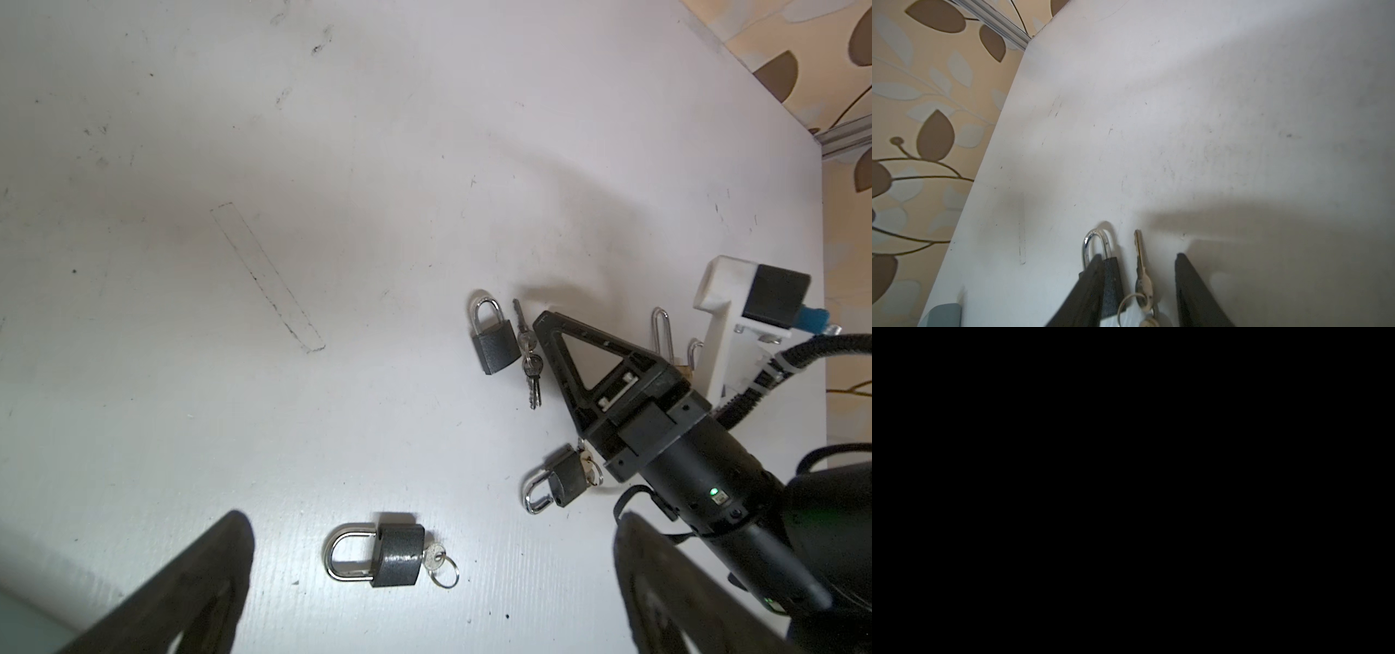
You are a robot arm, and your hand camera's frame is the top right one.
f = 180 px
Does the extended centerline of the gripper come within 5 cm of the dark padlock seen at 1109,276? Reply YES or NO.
YES

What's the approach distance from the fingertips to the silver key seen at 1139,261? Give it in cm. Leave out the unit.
1.3

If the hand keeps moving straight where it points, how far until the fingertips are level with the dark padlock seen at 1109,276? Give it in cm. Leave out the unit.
0.9

